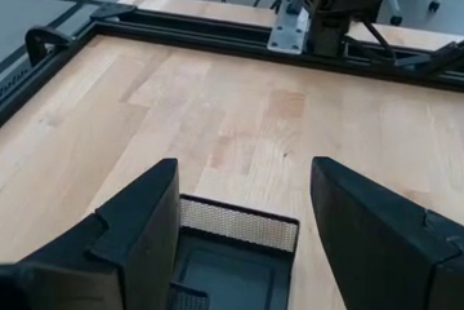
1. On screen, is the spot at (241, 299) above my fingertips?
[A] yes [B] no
[B] no
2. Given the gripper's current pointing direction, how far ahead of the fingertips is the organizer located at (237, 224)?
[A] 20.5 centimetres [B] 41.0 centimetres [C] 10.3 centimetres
[A] 20.5 centimetres
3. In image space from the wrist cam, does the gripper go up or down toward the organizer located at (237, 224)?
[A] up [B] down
[B] down
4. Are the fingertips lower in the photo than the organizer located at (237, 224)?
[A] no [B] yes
[A] no
